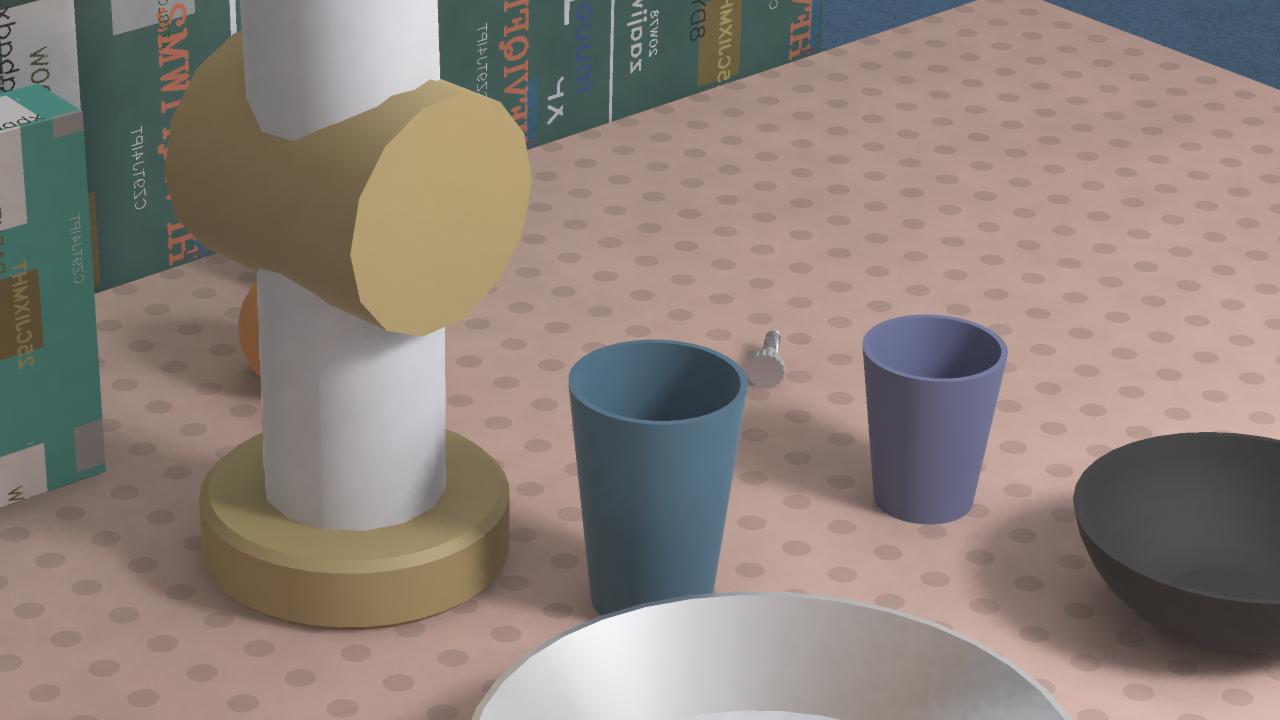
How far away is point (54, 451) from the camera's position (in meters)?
1.42

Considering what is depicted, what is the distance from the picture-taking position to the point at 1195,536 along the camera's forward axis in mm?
1391

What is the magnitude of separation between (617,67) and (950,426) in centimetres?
73.9

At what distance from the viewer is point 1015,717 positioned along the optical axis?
4.008 ft

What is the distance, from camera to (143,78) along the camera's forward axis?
1804 mm

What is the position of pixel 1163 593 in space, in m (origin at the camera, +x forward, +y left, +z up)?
(1.284, -0.218, -0.097)

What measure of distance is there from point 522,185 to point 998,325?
38.6cm

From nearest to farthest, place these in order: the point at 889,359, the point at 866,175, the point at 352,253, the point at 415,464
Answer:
the point at 352,253, the point at 415,464, the point at 889,359, the point at 866,175

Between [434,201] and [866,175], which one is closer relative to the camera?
[434,201]

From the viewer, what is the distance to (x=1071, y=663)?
4.317 feet

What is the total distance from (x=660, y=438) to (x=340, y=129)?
7.21 inches

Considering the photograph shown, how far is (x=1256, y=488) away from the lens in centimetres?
139.4

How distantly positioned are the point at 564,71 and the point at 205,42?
29.7 cm

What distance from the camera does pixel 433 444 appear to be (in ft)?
4.38

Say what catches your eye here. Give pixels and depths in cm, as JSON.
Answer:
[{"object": "bolt", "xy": [767, 363], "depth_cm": 152.2}]

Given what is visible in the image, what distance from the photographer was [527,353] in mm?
1556

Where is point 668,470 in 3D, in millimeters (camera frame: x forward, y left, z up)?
(1283, -12, -46)
